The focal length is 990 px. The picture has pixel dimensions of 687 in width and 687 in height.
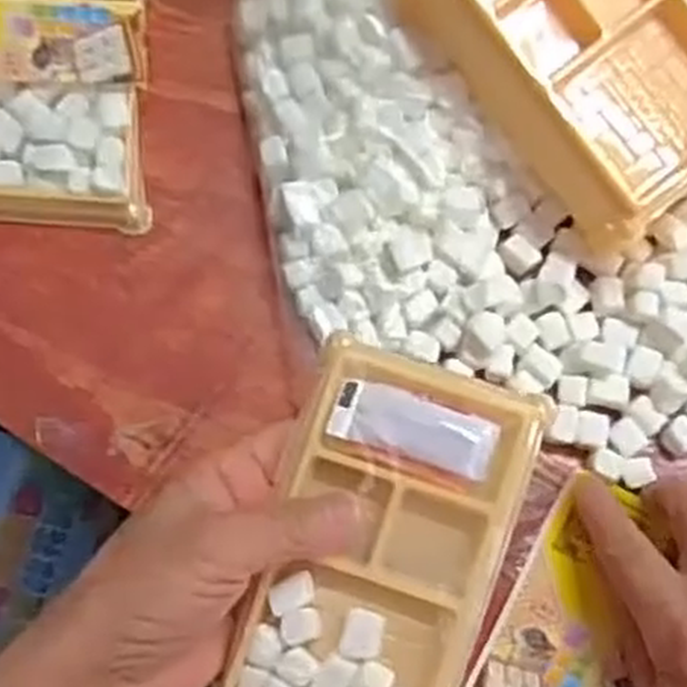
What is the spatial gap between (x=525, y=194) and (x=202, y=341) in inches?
5.69

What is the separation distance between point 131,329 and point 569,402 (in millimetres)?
175

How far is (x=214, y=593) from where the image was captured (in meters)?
0.296

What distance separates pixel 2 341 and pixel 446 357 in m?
0.171

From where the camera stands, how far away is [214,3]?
439 millimetres

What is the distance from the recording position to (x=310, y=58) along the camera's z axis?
41.6cm

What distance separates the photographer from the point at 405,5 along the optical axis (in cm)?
40.0

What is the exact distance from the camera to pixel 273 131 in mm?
408

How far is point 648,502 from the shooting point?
0.377m

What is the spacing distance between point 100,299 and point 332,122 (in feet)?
0.378

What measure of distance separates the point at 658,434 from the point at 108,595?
224 mm

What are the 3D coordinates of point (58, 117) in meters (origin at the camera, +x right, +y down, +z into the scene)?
(-0.110, -0.086, 0.400)

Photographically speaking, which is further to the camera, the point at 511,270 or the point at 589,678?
the point at 511,270

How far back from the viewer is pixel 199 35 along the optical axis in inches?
17.04

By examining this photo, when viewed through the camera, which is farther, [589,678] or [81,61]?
[81,61]

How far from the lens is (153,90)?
1.376 ft

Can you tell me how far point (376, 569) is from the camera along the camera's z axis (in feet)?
1.064

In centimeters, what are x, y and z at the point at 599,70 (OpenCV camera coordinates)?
(10.0, -10.6, 39.4)

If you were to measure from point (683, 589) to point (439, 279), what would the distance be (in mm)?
150

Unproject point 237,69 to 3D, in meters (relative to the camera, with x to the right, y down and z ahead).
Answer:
(-0.043, -0.113, 0.427)
